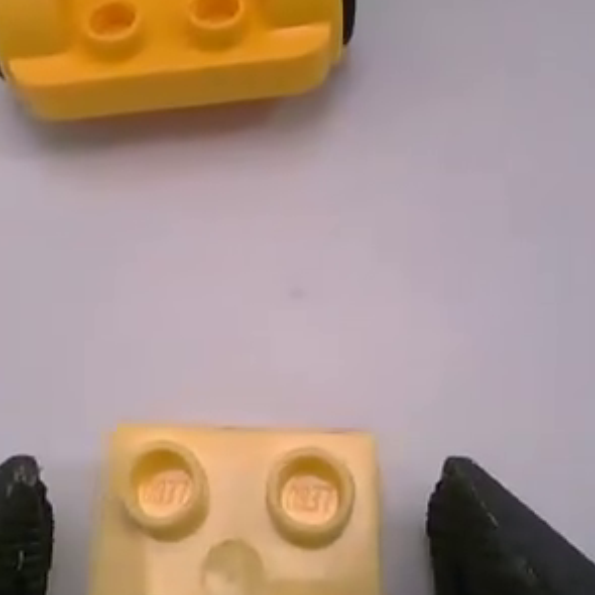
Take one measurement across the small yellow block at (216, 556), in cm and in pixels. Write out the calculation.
Actual size ≈ 3.2 cm
Edge pixels: (91, 556), (380, 556)
Size in the image = 380 - 91 = 289 px
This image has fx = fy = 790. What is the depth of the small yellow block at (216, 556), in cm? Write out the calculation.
Distance = focal length * actual size / size in the image = 790 * 3.2 / 289 = 8.7 cm
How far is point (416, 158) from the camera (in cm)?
13.6
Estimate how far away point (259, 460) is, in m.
0.090
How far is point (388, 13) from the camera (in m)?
0.153
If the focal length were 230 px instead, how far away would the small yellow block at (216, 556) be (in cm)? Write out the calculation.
Distance = focal length * actual size / size in the image = 230 * 3.2 / 289 = 2.5 cm
